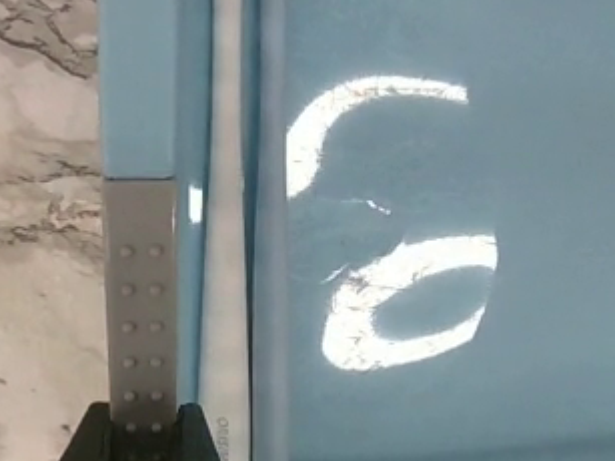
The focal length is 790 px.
distance from camera to the spot at pixel (547,237)?
1) 36.9 cm
2) 22.6 cm
Answer: 2
Tell me the distance between the camera and the spot at pixel (481,53).
1) 21.5 cm
2) 41.3 cm
Answer: 1
Need the closer of the spot at pixel (551,305) and the spot at pixel (9,185) to the camera.
1) the spot at pixel (9,185)
2) the spot at pixel (551,305)
Answer: 2
What's the as-the-crow-flies distance from the spot at pixel (323,279) to the spot at pixel (221,327)?
1) 3.1 cm
2) 4.8 cm
Answer: 1
How far away from the viewer does the spot at pixel (221,327) sit?
1) 9.4 cm
2) 20.2 cm
Answer: 2
What's the distance from my viewpoint to the spot at pixel (273,381)?
1) 21.9 cm
2) 15.1 cm
Answer: 1
The spot at pixel (323,279): more than 10 cm from the lens or not?
1) Yes
2) No
Answer: 1
